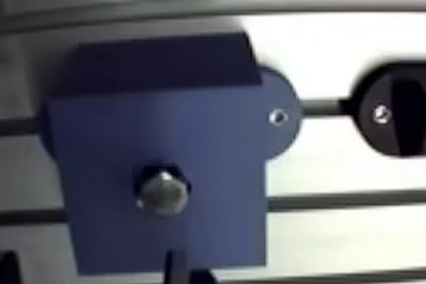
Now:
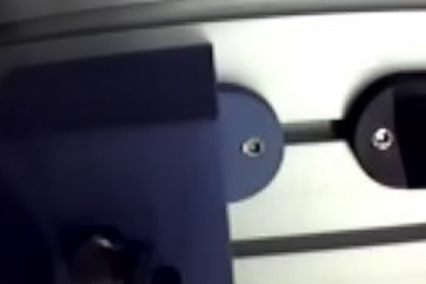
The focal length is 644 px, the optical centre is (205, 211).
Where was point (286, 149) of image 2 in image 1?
[303, 121]
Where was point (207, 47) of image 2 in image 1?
[243, 35]
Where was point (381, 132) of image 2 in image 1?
[380, 109]
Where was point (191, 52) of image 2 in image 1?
[230, 38]
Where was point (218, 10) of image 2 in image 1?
[252, 5]
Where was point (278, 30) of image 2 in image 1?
[301, 24]
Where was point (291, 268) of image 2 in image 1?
[302, 223]
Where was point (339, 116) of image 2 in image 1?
[347, 96]
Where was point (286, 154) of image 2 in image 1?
[303, 125]
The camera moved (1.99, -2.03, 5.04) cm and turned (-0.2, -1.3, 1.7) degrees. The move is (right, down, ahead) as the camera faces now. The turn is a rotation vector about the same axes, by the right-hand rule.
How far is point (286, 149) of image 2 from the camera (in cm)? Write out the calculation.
Same point in image 1: (303, 121)
Lens distortion: small
Without the rotation = (303, 121) rotated by (0.2, 1.3, -1.7) degrees = (315, 115)
Parallax in y = 115 - 149 = -34 px
Pixels from centre = 115 - 211 = -96 px
Depth = (focal length * move down - pixels from centre * move ahead) / parallax = (644 * (-2.03) - (-96) * 5.04) / (-34) = (-1307.32 - (-483.84)) / (-34) = -823.48 / (-34) = 24.2 cm
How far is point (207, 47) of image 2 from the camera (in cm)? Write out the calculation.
Same point in image 1: (243, 35)
Lens distortion: too large to triangulate
Estimated depth ~ 21.6 cm
